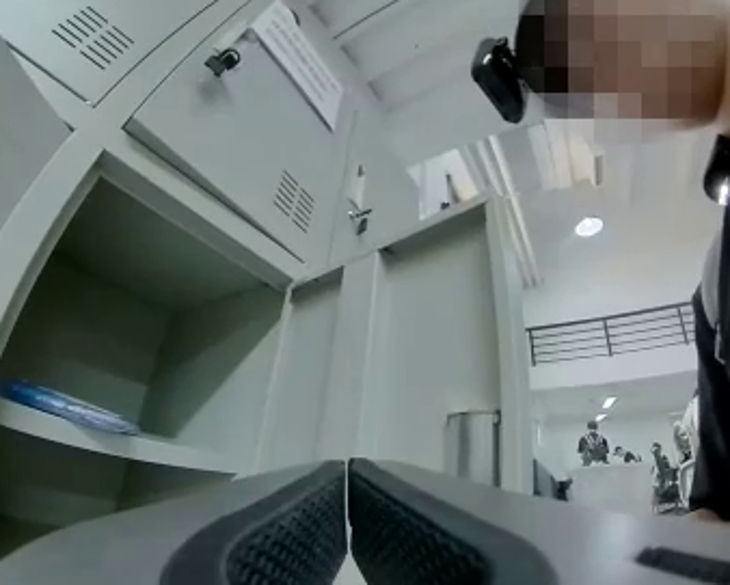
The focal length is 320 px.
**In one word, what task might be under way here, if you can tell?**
Unclear

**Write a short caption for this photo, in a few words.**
Gripper facing an open grey locker

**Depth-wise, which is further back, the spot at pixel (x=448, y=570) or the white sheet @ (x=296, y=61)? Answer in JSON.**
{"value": "white sheet @ (x=296, y=61)"}

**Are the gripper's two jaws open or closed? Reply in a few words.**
Closed, or very nearly

